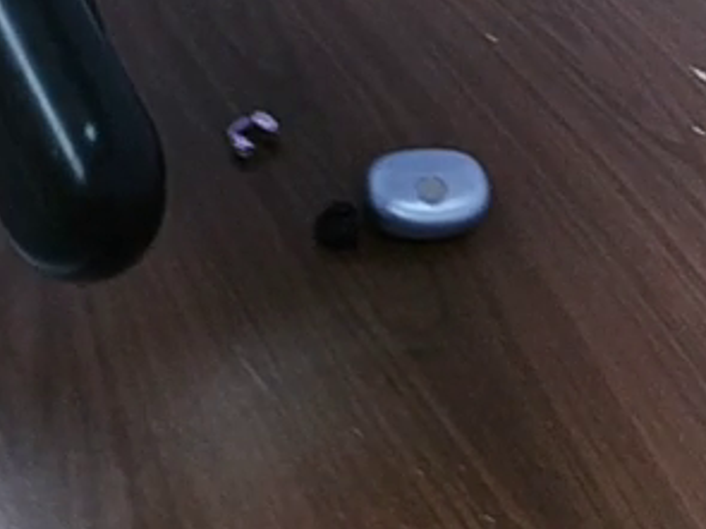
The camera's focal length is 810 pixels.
Which one is more distant from the lens: the charging case at pixel (429, 192) or the point at (676, 147)? -> point at (676, 147)
For this image, determine the depth of the counter at pixel (609, 424). (Unit: centimetres) -> 35.3
What's the depth of the point at (628, 61) in this frame? (Unit: centimetres) -> 49.5
How much deeper does the point at (688, 300) sit in the image than the point at (329, 487)? (Unit: centimetres) -> 5.8
If you measured from the camera, would the point at (482, 499) or the point at (415, 15) be closer? -> point at (482, 499)
Tell me the distance from the viewpoint to the point at (446, 46). (Unit: centimetres) -> 49.5
What distance is there between the point at (676, 147) and the counter at pixel (609, 424)? (Unit: centimetres) -> 18.8
